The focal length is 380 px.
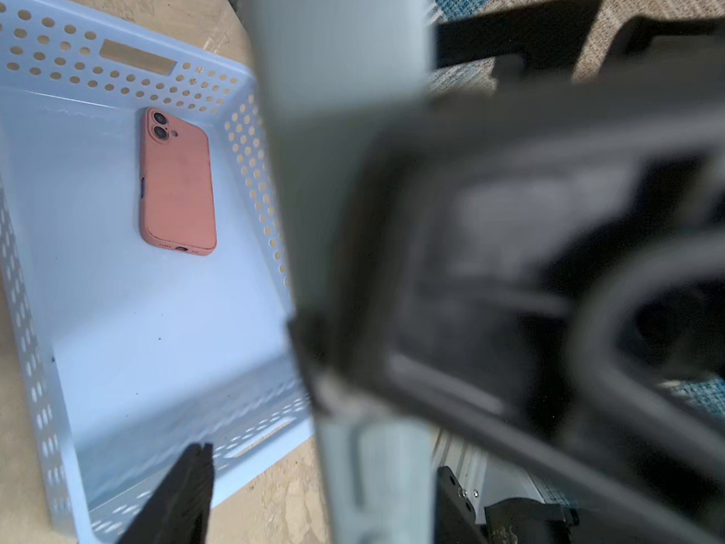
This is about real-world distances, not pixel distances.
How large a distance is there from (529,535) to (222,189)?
0.429 meters

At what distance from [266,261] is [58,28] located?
254 mm

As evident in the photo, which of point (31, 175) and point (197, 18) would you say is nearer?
point (31, 175)

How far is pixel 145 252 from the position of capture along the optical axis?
292 mm

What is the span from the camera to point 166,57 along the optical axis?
0.298 m

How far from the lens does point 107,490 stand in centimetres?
22.0

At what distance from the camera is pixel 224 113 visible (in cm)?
39.7

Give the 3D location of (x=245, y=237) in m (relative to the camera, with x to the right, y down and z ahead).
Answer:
(-0.129, -0.036, 0.391)

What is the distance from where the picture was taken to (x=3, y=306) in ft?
0.685

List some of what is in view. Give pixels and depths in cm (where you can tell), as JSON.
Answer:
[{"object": "salmon pink phone", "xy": [178, 182], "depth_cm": 33.5}, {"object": "storage box", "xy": [13, 271]}]

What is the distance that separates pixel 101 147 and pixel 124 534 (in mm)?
331

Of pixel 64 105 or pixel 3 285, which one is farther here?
pixel 64 105

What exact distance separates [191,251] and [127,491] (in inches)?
6.94

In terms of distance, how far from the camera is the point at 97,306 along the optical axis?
24.8 cm

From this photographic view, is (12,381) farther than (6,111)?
No

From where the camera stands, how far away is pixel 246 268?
375mm

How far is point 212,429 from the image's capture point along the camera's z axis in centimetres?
28.6

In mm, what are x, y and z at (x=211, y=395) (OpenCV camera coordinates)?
(-124, 93, 295)
